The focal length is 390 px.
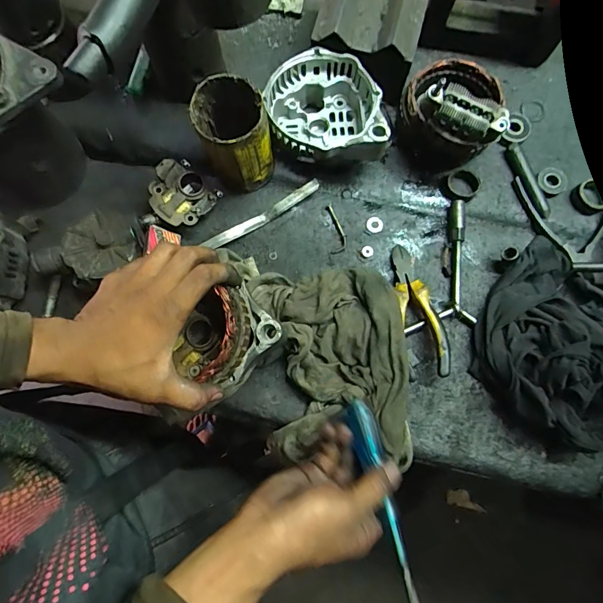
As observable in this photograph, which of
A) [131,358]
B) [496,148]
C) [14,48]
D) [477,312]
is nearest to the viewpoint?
[131,358]

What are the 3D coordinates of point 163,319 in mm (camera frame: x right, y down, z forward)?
(-111, 14, 317)

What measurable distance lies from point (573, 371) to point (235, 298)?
31.7 cm

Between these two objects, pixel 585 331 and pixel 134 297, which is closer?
pixel 134 297

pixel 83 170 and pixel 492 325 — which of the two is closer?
pixel 492 325

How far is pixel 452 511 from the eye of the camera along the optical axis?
1191 mm

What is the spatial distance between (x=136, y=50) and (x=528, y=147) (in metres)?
0.521

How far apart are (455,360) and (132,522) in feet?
1.240

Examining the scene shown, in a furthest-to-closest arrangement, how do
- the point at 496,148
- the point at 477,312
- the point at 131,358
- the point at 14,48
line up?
the point at 496,148, the point at 477,312, the point at 14,48, the point at 131,358

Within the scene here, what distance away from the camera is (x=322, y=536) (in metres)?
0.291

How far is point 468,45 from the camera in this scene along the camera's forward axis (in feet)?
1.684

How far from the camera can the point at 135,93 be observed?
525mm

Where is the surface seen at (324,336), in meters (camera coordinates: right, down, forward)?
(0.025, 0.038, 0.420)

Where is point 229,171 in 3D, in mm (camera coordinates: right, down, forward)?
(-82, -148, 448)

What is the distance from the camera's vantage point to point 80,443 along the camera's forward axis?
0.397m

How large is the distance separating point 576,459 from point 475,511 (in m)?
0.911

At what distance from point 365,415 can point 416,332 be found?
0.137 m

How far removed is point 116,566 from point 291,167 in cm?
45.8

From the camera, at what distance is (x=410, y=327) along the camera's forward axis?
1.468ft

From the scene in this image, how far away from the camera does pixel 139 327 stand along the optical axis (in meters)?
0.313

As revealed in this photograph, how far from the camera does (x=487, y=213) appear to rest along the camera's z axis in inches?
19.01

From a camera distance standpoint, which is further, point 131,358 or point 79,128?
point 79,128

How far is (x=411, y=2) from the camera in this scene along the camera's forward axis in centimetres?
44.8
